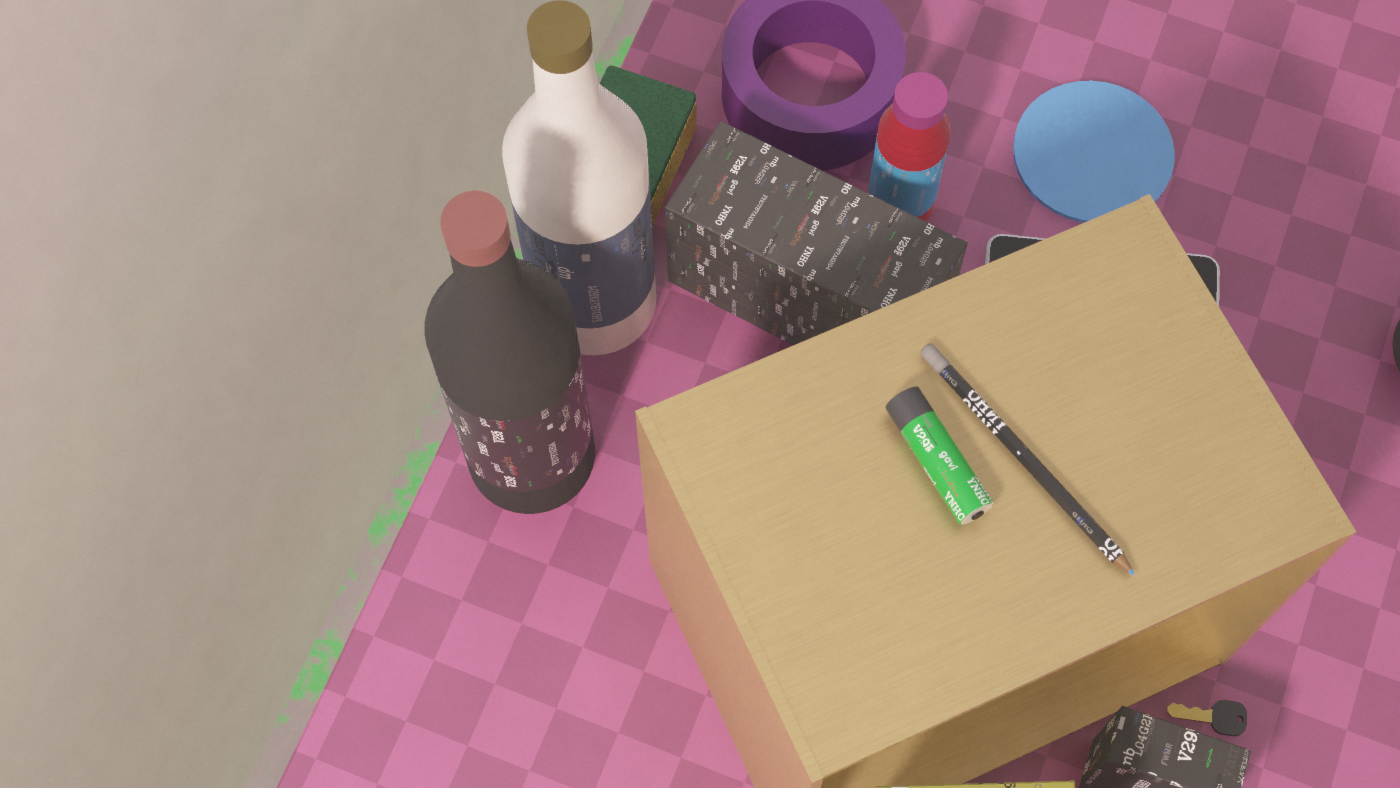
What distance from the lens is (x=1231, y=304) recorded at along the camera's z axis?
3.881 ft

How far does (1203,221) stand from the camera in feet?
3.951

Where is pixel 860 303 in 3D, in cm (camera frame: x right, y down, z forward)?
(8.9, -5.0, 107.6)

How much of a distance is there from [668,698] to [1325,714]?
369 mm

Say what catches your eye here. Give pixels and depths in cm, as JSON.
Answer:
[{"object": "pencil", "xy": [1026, 457], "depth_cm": 88.5}]

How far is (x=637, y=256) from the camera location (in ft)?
3.546

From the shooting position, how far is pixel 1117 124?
48.26 inches

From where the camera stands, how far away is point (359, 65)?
138.9 cm

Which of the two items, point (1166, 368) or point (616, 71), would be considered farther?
point (616, 71)

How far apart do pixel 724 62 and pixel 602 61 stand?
835 mm

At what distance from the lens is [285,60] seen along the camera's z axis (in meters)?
1.263

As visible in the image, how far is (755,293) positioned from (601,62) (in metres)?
0.927

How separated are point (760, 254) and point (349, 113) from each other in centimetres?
44.5

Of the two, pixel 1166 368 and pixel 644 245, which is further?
pixel 644 245

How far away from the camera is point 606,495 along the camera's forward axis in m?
1.138

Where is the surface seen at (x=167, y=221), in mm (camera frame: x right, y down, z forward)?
(-325, -105, 1180)

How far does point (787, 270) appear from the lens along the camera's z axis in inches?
42.75

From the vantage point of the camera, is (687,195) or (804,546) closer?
(804,546)
